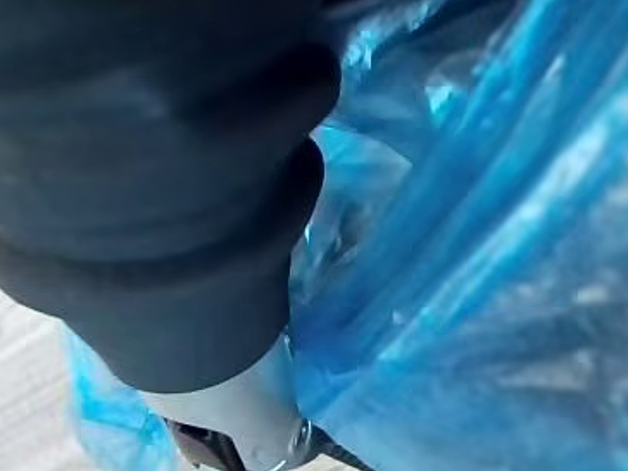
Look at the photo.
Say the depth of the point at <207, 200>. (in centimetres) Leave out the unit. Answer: 7.3
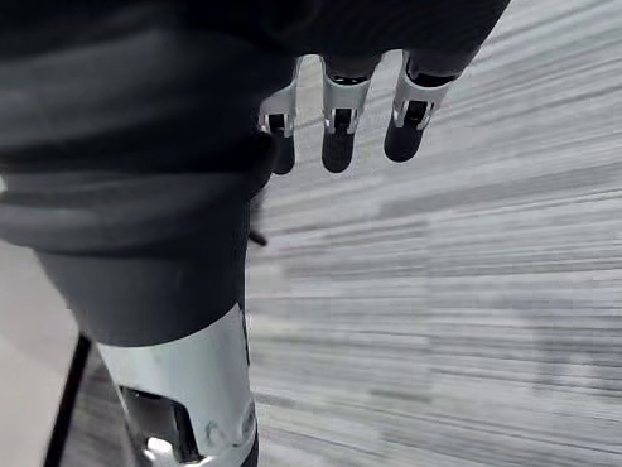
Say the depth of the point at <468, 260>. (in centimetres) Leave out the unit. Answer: 67.9
